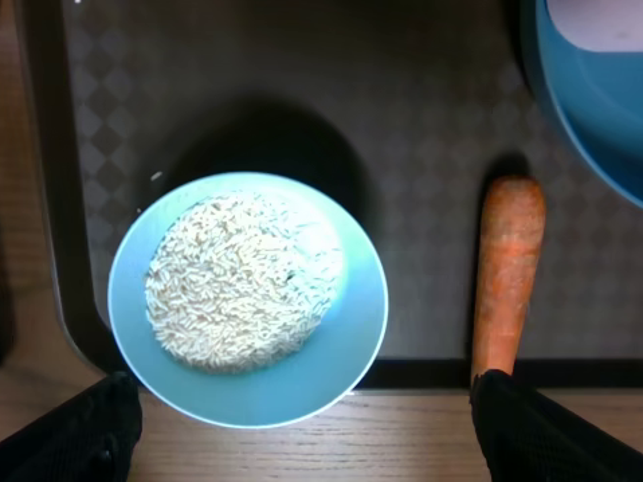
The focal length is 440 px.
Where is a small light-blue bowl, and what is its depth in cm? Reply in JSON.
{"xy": [262, 399], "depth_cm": 21.3}
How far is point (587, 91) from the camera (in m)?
0.208
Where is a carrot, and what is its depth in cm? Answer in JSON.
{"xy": [516, 211], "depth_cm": 19.9}
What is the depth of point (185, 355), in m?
0.213
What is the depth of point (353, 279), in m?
0.215
